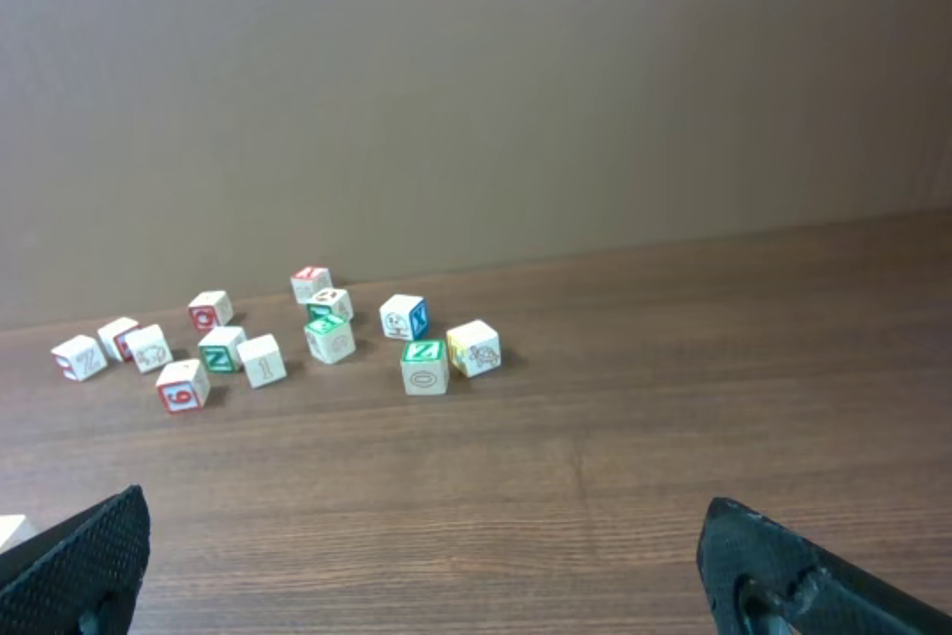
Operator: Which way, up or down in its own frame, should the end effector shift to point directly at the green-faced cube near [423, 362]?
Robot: down
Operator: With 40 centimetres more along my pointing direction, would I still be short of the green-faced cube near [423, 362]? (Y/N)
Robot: N
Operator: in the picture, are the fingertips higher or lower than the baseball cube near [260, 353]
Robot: lower
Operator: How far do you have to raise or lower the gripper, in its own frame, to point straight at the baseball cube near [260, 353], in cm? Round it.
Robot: 15 down
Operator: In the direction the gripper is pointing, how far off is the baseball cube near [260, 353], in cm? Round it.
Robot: 34
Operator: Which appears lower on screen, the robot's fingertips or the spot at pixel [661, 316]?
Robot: the robot's fingertips
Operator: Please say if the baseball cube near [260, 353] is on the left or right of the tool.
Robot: left
